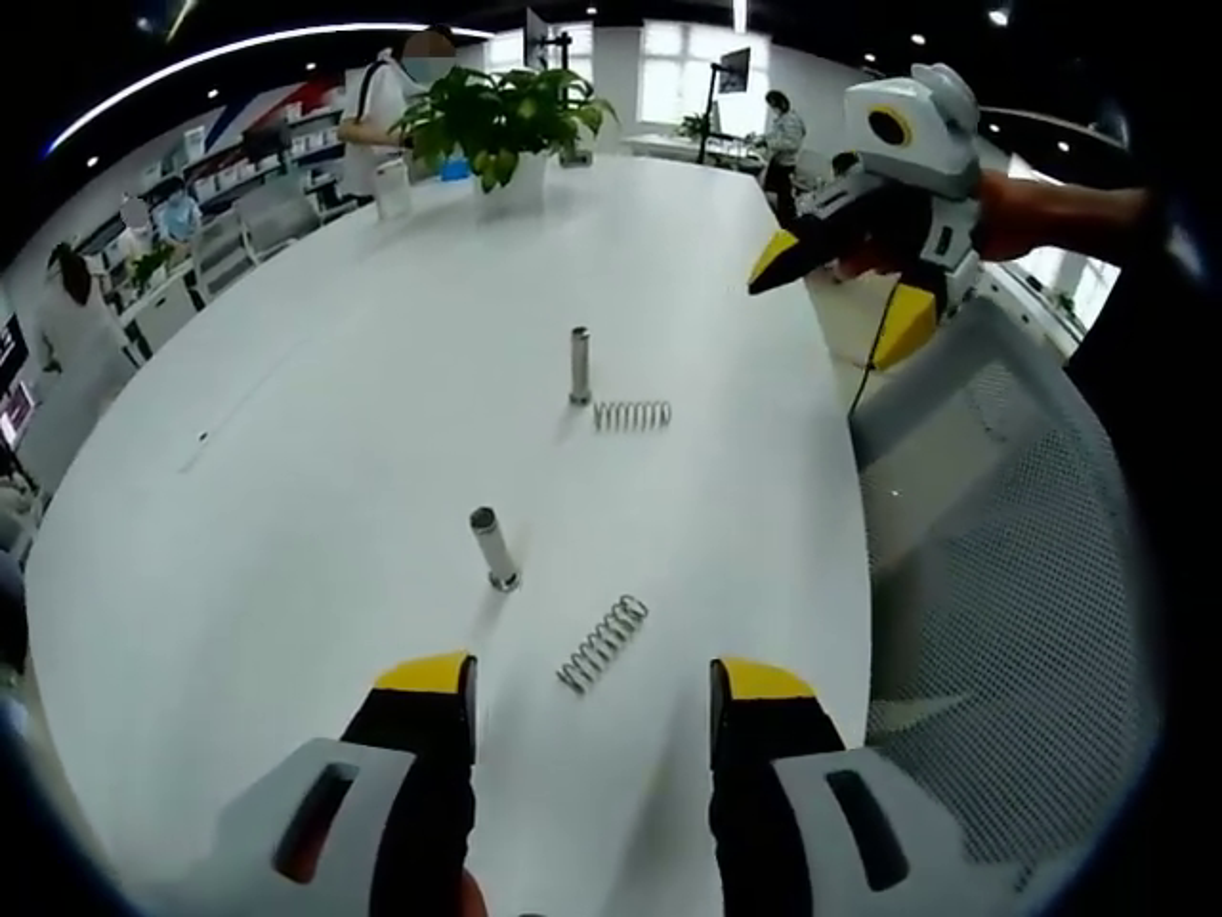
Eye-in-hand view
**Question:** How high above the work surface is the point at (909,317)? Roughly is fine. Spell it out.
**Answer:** Five inches

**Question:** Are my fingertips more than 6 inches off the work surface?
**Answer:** No

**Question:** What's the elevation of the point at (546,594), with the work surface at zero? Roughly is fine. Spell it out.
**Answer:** Zero inches

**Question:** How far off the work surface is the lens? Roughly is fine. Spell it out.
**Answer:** Eight inches

